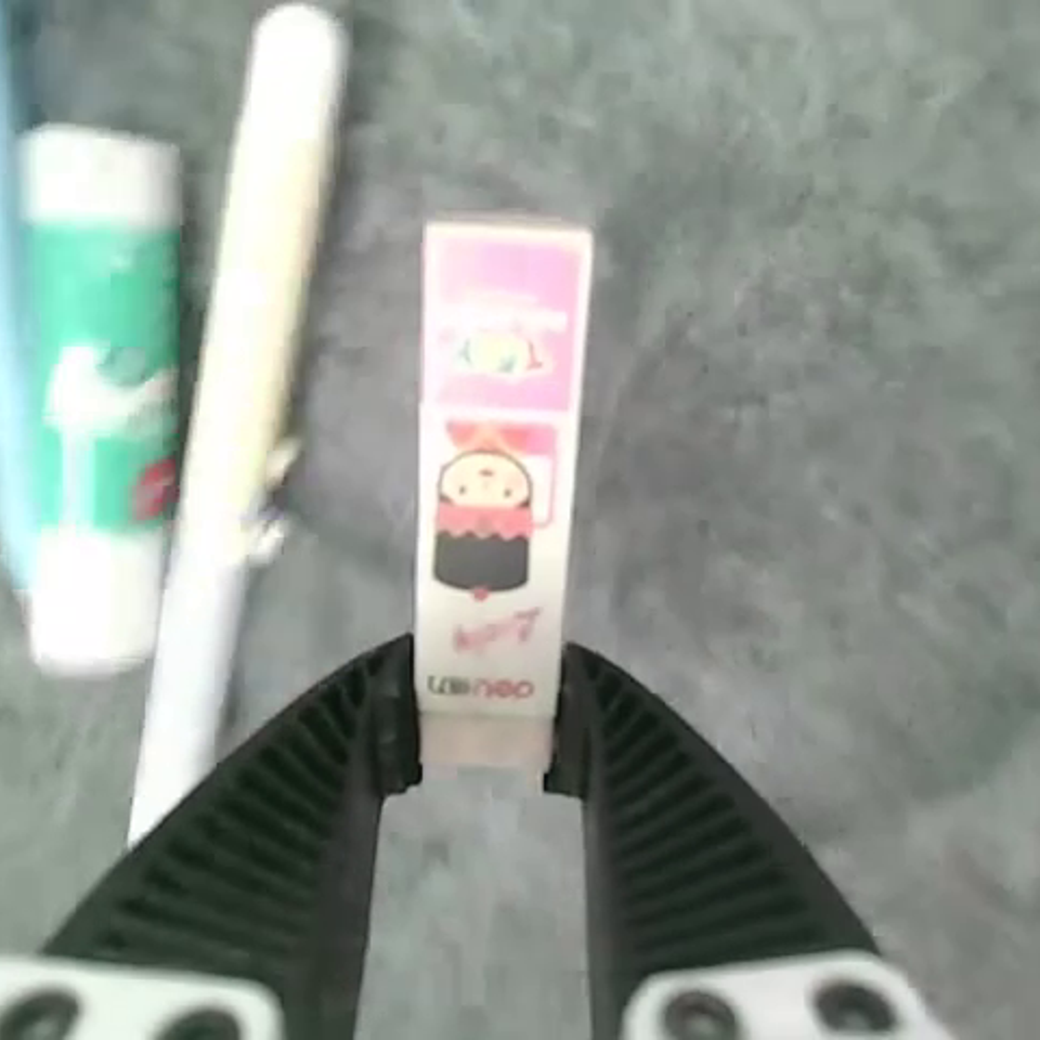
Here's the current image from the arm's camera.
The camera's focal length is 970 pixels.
Estimate the true distance between the white pen at pixel (248, 326) and the pink eraser at pixel (508, 434).
About 2.4 inches.
Say which is more distant from the camera: the white pen or the pink eraser.
The white pen lies farther out.
What's the minimum gripper opening that fits around the pink eraser?
roughly 0.7 inches
